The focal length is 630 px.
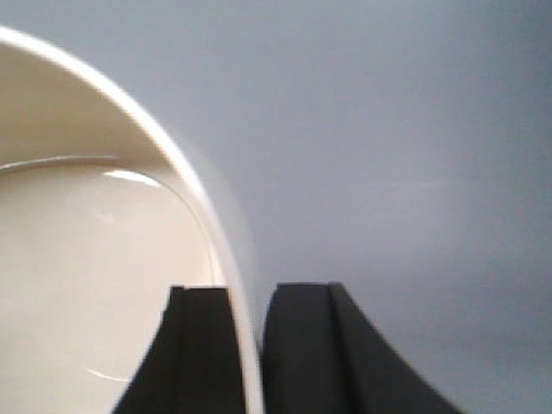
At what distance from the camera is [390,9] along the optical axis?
149.6 centimetres

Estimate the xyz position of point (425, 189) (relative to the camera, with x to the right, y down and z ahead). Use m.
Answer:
(0.290, -0.034, 1.229)

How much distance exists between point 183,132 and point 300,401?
48.15 inches

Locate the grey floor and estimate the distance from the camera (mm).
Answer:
[420,65], 1402 mm

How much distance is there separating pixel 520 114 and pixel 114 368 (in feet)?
4.288

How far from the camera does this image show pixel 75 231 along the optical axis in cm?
17.4

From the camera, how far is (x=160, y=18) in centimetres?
146.4

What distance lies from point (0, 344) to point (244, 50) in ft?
4.288

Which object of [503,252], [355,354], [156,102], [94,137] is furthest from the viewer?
[156,102]

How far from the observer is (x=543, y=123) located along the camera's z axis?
1.320m

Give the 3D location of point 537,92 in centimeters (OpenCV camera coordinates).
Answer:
(56.2, -24.9, 136.4)

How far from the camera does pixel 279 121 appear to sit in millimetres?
1309

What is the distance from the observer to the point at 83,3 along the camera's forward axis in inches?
58.40

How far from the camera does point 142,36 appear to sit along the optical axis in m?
1.430

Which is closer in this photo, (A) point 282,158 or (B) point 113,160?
(B) point 113,160

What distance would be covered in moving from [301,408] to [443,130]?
4.196 feet

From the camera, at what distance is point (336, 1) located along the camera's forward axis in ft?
4.939

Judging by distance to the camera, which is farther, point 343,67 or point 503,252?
point 343,67

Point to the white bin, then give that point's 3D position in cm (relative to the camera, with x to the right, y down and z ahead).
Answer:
(42, 295), at (-6.4, 2.4, 17.3)
